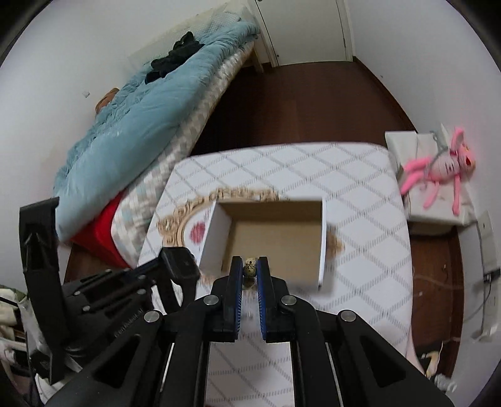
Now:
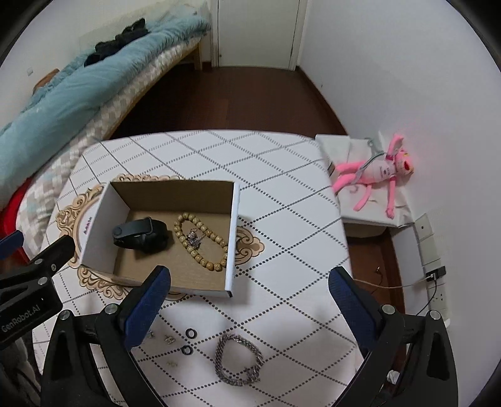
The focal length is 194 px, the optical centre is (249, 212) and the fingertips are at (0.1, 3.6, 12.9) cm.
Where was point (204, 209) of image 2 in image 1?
[297, 219]
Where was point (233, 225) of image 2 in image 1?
[323, 235]
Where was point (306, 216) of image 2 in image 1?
[378, 221]
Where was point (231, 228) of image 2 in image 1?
[323, 237]
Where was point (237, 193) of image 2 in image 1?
[325, 208]
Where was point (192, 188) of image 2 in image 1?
[288, 205]
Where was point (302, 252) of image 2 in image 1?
[374, 253]
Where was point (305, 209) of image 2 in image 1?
[378, 215]
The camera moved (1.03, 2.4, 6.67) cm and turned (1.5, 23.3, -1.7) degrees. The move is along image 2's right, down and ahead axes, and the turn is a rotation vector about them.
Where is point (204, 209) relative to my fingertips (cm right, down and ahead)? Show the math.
Match in image 1: (297, 219)
Lens distortion: too large to triangulate
Depth by eye ≈ 26.0 cm
Right of the camera = (x − centre x) × depth ÷ focal length = (204 − 249) × 26.0 ÷ 194 = -6.0 cm
Down from the camera = (y − centre y) × depth ÷ focal length = (209 − 212) × 26.0 ÷ 194 = -0.4 cm
Offset = (right, down, depth) − fingertips = (-6.0, -0.4, 26.0) − (0.1, 3.6, 12.9) = (-6.1, -4.0, 13.1) cm
Would the fingertips close on that exact spot? no
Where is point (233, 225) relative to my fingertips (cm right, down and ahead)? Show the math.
Match in image 1: (323, 235)
Lens distortion: too large to triangulate
Depth by eye ≈ 18.8 cm
Right of the camera = (x − centre x) × depth ÷ focal length = (233 − 249) × 18.8 ÷ 194 = -1.6 cm
Down from the camera = (y − centre y) × depth ÷ focal length = (225 − 212) × 18.8 ÷ 194 = 1.3 cm
Offset = (right, down, depth) − fingertips = (-1.6, 1.3, 18.8) − (0.1, 3.6, 12.9) = (-1.7, -2.3, 5.9) cm
Would the fingertips close on that exact spot? no
